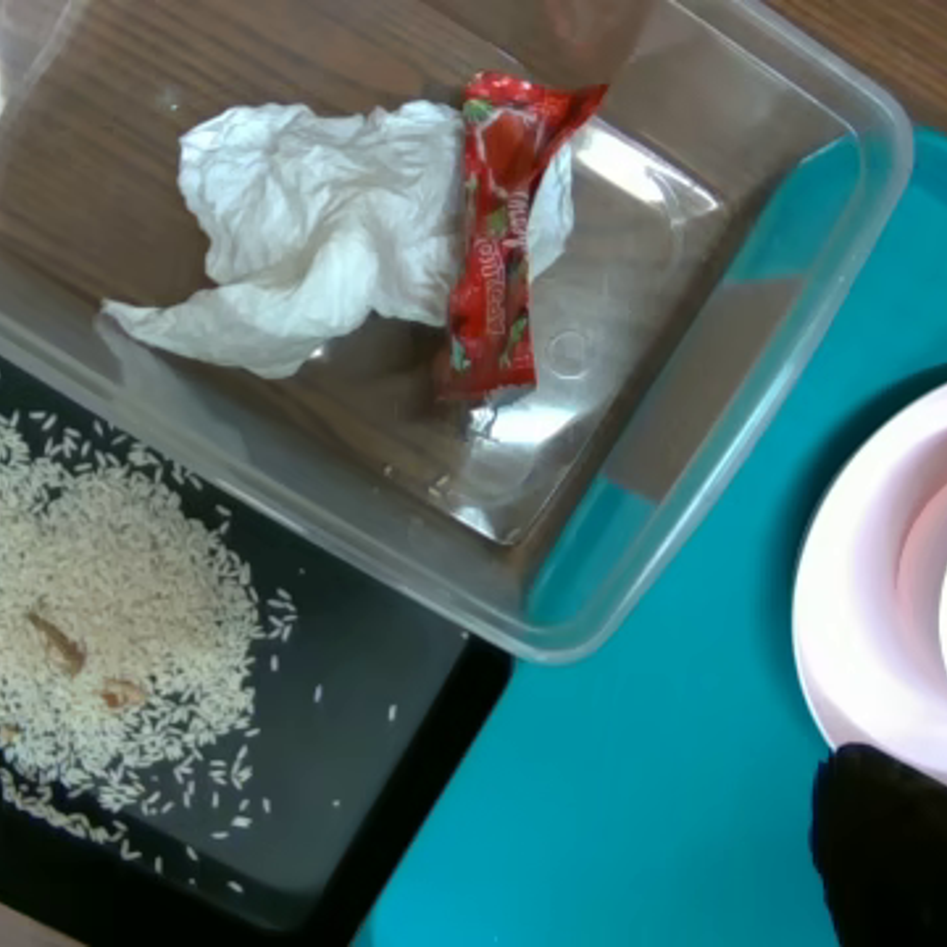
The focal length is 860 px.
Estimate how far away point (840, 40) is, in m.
0.318
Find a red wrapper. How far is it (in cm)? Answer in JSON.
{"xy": [527, 117], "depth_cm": 29.9}
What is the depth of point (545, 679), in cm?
34.4
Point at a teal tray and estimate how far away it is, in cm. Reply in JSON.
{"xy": [614, 829], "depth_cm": 35.3}
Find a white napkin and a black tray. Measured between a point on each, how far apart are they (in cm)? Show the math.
White napkin: at (322, 195), depth ≈ 28.0 cm
Black tray: at (374, 648), depth ≈ 34.2 cm
Difference in the image plane ≈ 16.1 cm
Depth difference = 34.2 - 28.0 = 6.2 cm
Straight-line distance = √(difference in the image plane² + depth difference²) = √(16.1² + 6.2²) = 17.3 cm
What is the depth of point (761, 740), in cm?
35.0
